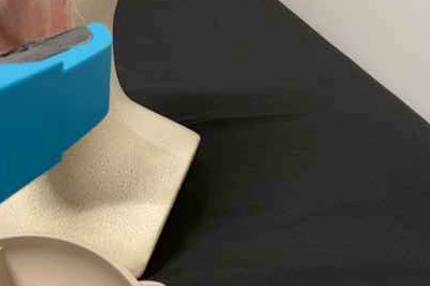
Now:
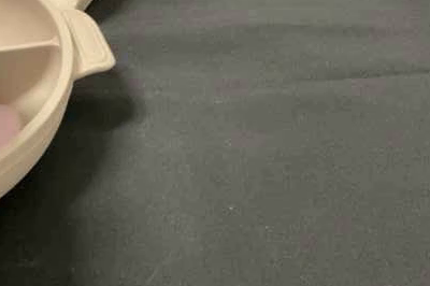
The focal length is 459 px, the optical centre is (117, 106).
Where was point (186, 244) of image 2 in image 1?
out of view
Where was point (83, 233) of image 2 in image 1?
out of view
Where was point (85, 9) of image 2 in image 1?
[152, 251]
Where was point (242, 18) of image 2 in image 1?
[289, 255]
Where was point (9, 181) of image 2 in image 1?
out of view
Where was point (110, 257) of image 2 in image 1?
out of view
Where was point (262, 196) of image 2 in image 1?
out of view
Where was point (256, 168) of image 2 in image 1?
out of view
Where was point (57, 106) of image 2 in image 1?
out of view
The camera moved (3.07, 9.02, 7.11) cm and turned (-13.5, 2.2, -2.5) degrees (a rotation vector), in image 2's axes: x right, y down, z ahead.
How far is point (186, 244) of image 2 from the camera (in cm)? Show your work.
In image 1: out of view, so can't triangulate
Estimated depth ~ 19.1 cm
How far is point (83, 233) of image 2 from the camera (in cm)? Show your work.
In image 1: out of view, so can't triangulate
Estimated depth ~ 19.4 cm
